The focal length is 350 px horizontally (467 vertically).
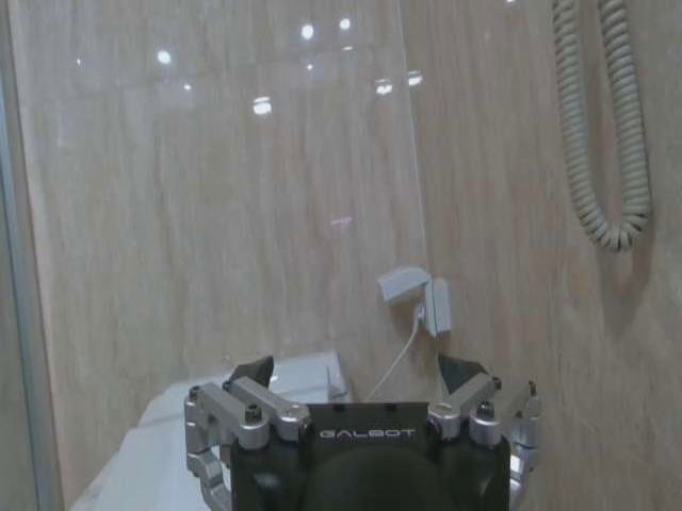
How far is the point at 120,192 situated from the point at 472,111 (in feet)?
2.913

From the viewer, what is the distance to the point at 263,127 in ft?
3.048

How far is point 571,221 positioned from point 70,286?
1103 millimetres

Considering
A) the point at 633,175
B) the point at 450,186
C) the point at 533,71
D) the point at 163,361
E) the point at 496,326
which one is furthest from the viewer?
the point at 163,361

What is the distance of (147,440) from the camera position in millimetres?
556

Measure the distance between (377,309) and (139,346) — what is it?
62.1 centimetres

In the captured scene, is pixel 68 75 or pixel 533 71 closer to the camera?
pixel 533 71

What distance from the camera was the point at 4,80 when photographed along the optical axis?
91.1cm

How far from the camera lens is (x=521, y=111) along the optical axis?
43.4cm

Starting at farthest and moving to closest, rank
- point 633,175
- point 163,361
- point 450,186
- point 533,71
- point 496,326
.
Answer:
point 163,361, point 450,186, point 496,326, point 533,71, point 633,175

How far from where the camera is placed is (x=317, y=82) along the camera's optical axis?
0.928 m

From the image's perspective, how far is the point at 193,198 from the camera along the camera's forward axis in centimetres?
92.3

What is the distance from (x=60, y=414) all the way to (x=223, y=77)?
778 millimetres

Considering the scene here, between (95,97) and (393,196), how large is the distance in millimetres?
838

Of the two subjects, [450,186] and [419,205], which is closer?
[450,186]

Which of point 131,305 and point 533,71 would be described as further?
point 131,305

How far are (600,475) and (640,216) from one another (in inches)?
8.04

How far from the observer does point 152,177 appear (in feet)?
3.041

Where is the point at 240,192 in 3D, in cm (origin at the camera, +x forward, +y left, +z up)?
(92.2, 28.0, 14.3)

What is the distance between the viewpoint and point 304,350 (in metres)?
0.890

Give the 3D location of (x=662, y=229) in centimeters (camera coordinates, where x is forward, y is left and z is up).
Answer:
(25.9, -23.8, 1.9)

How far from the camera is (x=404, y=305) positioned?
877 mm

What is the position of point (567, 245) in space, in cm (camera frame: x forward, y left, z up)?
(36.7, -23.6, 1.5)
